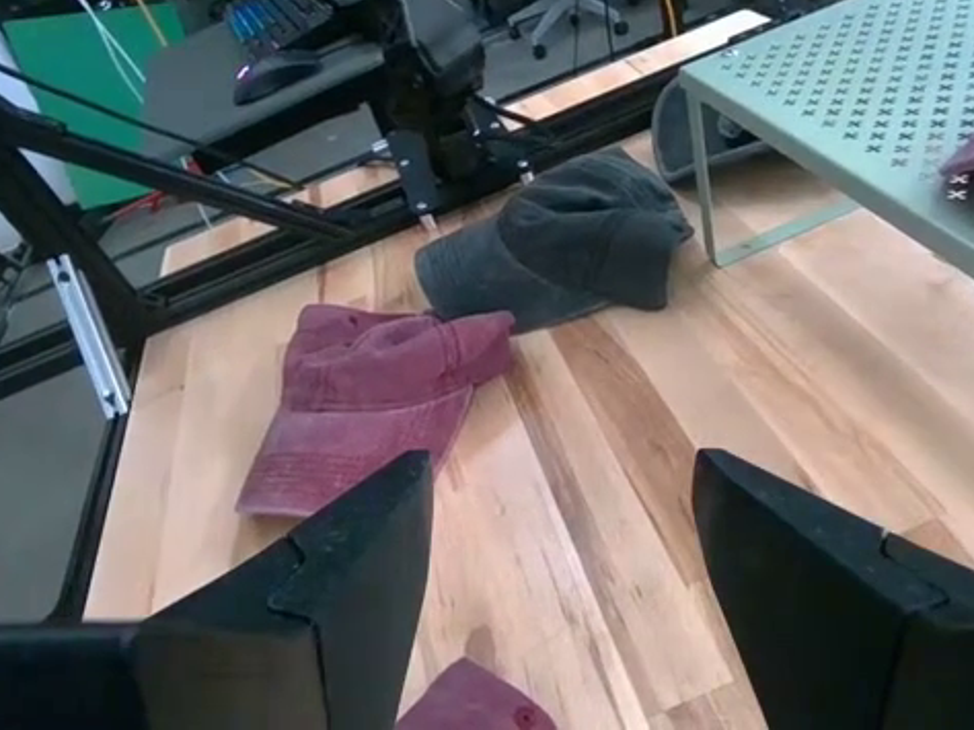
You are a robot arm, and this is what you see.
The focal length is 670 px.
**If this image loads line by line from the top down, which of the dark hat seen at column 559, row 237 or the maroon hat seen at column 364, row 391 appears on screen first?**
The dark hat

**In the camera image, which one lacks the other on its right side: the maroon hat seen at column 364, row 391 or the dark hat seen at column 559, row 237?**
The dark hat

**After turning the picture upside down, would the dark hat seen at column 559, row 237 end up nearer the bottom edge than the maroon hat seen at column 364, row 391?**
Yes

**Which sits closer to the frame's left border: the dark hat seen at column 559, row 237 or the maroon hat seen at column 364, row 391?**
The maroon hat

